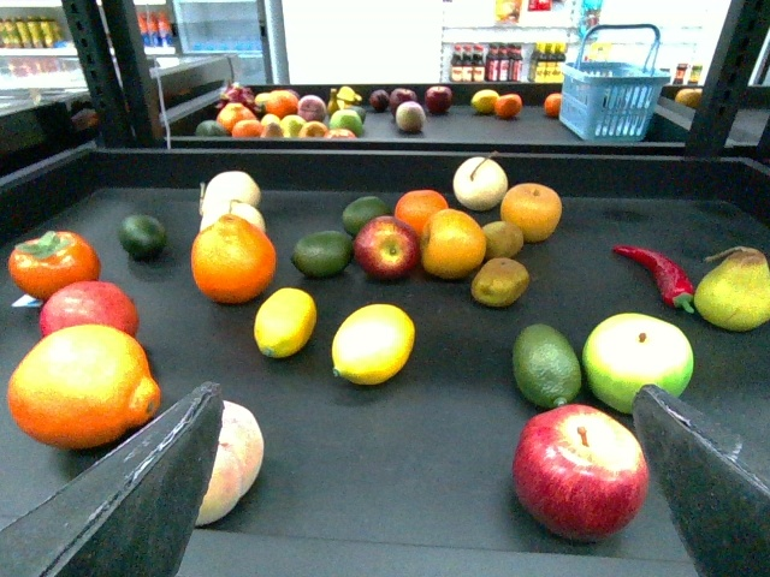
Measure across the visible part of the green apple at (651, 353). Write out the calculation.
True size ≈ 8.9 cm
Opposite edges: (586, 377), (689, 340)
Size in pixels = √((689 − 586)² + (377 − 340)²) = 109 px
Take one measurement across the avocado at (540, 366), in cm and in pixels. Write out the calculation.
True size ≈ 5.6 cm
Opposite edges: (513, 376), (575, 355)
Size in pixels = √((575 − 513)² + (376 − 355)²) = 65 px
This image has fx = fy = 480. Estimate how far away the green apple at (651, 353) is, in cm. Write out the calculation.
Distance = focal length × true size / size in pixels = 480 × 8.9 / 109 = 39.2 cm
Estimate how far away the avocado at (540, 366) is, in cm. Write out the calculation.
Distance = focal length × true size / size in pixels = 480 × 5.6 / 65 = 41.4 cm
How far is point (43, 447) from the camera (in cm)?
38.0
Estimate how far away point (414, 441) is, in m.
0.40
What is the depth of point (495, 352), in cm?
50.1
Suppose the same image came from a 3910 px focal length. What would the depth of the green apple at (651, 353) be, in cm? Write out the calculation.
Distance = focal length × true size / size in pixels = 3910 × 8.9 / 109 = 319.3 cm
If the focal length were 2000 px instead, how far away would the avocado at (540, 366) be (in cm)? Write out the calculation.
Distance = focal length × true size / size in pixels = 2000 × 5.6 / 65 = 172.3 cm
